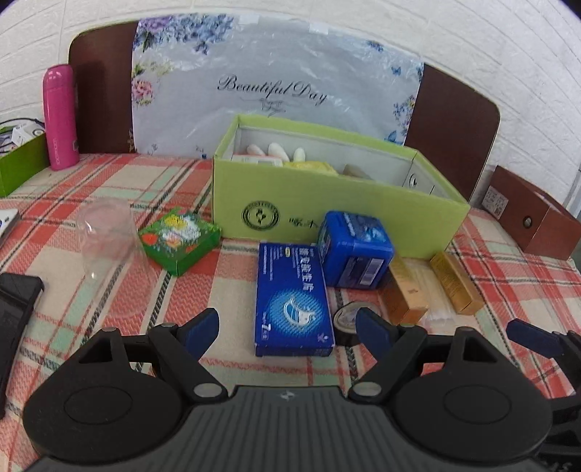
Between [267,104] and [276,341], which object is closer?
[276,341]

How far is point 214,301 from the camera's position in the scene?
21.4 centimetres

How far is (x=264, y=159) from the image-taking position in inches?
13.35

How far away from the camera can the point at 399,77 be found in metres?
0.35

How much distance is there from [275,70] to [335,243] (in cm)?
30.6

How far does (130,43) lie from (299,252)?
17.39 inches

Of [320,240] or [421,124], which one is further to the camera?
[421,124]

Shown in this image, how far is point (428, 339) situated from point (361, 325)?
4.0 centimetres

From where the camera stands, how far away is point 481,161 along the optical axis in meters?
0.44

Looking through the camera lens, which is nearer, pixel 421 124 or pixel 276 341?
pixel 276 341

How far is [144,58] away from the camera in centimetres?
31.6

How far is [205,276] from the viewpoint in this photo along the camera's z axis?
0.23 meters

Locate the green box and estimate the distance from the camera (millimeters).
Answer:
(326, 196), 244 millimeters

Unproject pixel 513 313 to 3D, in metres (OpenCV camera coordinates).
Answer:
(0.305, 0.090, 0.259)

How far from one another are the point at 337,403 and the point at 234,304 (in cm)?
17.1

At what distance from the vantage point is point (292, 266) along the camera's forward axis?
0.23 m

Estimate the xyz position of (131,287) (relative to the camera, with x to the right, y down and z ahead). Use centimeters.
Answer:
(-13.3, 3.6, 20.4)

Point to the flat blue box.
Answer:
(292,298)

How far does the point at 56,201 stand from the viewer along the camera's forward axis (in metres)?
0.27
